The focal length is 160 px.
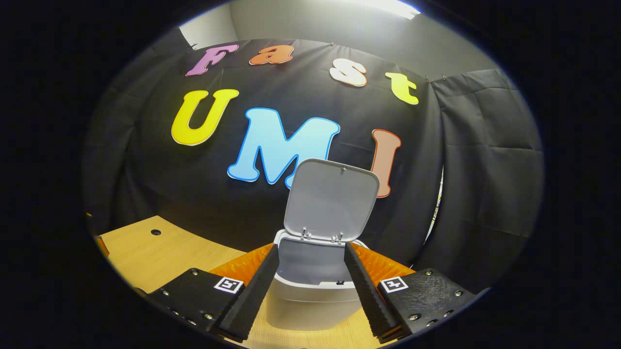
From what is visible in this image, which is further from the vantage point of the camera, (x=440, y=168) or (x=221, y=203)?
(x=440, y=168)

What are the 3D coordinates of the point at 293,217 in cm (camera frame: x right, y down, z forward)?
(-4.2, 9.7, 32.6)

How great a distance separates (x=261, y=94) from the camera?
1.604 ft

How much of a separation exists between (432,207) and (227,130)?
3.148ft

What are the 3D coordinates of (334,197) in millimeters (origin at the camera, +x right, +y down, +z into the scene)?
(46, 45, 322)

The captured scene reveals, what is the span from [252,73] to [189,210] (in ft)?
2.346

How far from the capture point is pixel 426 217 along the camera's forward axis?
1.881ft

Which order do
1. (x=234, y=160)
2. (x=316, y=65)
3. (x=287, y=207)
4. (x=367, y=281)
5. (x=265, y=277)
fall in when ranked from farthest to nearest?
(x=316, y=65) → (x=234, y=160) → (x=287, y=207) → (x=265, y=277) → (x=367, y=281)

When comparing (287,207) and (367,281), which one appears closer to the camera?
(367,281)

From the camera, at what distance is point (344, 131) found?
1.742ft

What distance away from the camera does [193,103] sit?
42.9 cm

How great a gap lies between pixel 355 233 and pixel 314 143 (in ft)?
1.112

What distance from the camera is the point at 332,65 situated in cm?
55.3

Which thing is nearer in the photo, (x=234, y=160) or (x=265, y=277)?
(x=265, y=277)

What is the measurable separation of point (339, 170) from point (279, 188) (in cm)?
25.2

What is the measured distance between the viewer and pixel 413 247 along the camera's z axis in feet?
1.881

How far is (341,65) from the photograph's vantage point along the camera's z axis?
56.3 centimetres

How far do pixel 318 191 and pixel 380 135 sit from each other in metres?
0.417

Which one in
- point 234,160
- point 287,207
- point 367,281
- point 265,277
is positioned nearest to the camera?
point 367,281

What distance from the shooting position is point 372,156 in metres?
0.552

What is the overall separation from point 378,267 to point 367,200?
0.252 metres

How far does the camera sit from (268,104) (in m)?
0.490

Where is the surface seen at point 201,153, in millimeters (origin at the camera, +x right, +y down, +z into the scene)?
(-408, -105, 455)
